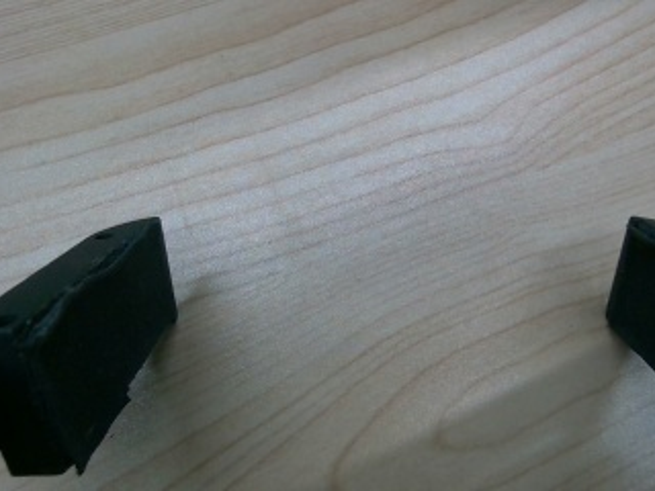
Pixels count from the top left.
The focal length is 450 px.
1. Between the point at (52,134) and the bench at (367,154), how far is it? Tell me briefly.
Estimated: 0.080 m.
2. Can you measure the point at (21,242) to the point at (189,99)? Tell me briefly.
Looks like 0.052 m.
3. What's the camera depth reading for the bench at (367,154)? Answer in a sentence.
That's 0.110 m.
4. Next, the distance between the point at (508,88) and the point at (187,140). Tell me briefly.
Just about 0.085 m.
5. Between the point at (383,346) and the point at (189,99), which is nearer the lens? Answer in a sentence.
The point at (383,346) is nearer the lens.
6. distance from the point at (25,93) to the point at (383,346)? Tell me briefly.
Looks like 0.114 m.
